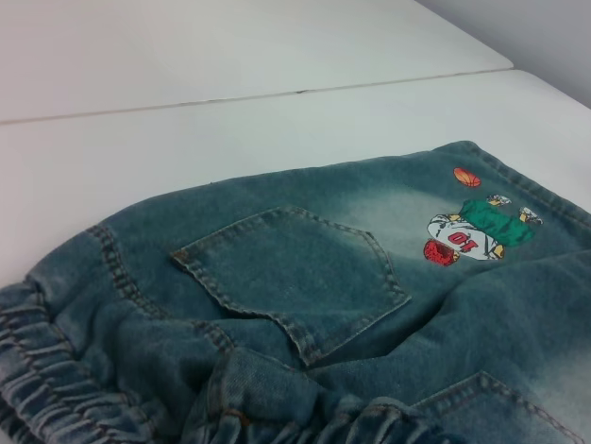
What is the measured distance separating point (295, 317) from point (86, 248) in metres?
0.12

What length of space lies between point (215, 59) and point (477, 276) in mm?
351

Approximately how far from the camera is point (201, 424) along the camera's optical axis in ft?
0.85

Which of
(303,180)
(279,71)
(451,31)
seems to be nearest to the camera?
(303,180)

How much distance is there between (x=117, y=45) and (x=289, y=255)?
11.95 inches

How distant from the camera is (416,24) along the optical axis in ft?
3.05

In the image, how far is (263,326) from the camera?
12.40 inches

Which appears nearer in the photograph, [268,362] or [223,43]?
[268,362]

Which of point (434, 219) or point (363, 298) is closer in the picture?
point (363, 298)

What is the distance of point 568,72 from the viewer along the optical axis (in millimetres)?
925

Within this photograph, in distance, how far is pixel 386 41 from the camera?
0.82m

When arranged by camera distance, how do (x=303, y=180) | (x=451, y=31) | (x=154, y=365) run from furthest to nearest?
(x=451, y=31), (x=303, y=180), (x=154, y=365)

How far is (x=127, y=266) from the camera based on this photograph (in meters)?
0.32

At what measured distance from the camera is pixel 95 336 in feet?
0.95

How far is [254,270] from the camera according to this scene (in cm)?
36.2

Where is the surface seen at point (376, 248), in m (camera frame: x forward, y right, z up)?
(0.414, 0.058, -0.019)

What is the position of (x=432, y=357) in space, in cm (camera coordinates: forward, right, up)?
(33.4, 7.9, -7.8)

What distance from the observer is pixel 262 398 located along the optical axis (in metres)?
0.27

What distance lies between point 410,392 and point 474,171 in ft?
1.04

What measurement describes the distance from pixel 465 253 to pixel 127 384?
290 mm

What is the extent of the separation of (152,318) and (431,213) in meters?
0.28

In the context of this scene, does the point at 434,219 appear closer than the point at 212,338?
No

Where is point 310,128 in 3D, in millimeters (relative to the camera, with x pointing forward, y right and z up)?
(549, 14, 90)
